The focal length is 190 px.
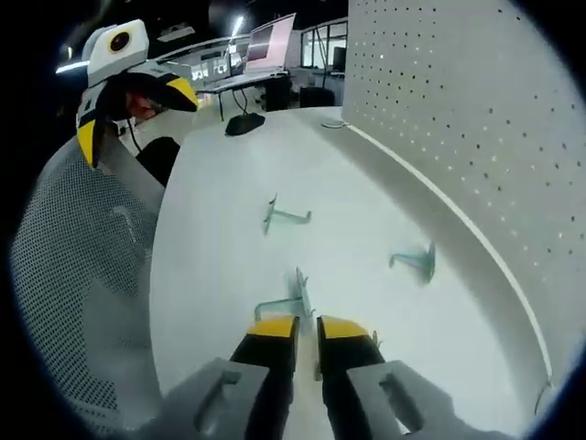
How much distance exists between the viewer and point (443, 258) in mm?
167

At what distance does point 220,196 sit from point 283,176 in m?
0.088

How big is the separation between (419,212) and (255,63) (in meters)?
0.811

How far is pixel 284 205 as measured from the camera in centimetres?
21.5

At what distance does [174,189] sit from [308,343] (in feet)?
0.893

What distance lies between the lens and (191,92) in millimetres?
115

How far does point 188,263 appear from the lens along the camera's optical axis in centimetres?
16.0

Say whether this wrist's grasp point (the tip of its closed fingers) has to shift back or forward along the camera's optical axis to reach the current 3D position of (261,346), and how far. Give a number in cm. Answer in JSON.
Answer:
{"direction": "back", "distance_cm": 5.8}

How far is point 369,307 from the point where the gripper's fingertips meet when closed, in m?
0.042

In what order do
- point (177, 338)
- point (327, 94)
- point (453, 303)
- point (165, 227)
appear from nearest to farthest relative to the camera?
point (177, 338)
point (453, 303)
point (165, 227)
point (327, 94)

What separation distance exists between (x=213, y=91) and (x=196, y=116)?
3826mm

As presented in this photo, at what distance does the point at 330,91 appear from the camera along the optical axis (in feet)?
6.629

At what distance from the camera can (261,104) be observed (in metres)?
3.256

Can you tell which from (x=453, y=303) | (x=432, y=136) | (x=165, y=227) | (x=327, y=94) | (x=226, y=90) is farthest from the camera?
(x=327, y=94)

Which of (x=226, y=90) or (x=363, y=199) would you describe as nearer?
(x=363, y=199)

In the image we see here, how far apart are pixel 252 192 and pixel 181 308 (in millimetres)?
156

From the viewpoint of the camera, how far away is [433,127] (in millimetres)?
203

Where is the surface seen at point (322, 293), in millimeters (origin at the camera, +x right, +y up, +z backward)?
(14, -55, -147)

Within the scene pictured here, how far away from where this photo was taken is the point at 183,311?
0.420 ft

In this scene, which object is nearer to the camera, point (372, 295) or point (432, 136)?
point (372, 295)

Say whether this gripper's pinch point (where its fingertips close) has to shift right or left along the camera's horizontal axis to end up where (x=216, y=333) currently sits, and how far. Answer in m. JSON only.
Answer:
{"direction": "left", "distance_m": 0.079}

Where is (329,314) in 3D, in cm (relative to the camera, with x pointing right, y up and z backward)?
(1.8, -6.8, -13.5)

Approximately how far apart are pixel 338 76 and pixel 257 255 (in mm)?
2790

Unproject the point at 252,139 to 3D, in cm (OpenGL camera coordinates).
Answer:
(-10.5, 16.9, -34.7)

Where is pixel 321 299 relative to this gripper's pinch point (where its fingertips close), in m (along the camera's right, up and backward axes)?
(0.002, -0.003, -0.016)

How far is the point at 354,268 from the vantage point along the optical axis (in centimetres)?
16.3
